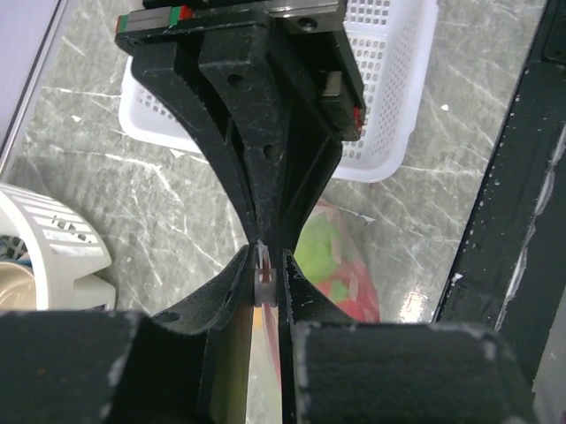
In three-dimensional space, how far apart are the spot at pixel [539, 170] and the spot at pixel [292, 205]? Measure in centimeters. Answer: About 40.8 centimeters
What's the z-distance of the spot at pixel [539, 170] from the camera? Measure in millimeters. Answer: About 424 millimeters
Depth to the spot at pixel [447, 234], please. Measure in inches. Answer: About 17.4 inches
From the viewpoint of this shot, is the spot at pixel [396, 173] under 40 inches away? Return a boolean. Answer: True
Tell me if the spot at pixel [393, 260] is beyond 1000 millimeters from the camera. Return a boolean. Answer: False
